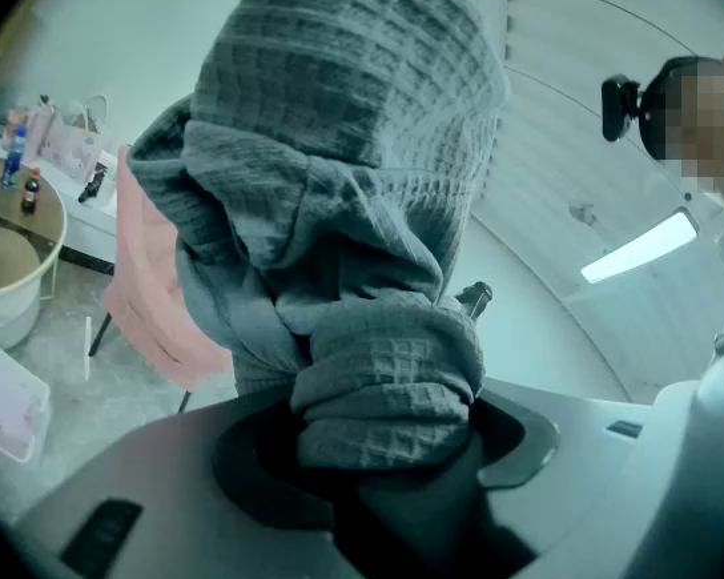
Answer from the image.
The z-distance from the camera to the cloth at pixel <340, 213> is 7.0 centimetres.
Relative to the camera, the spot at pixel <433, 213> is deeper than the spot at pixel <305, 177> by 2.2 centimetres.
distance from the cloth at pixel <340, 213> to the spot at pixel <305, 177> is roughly 1.7 centimetres
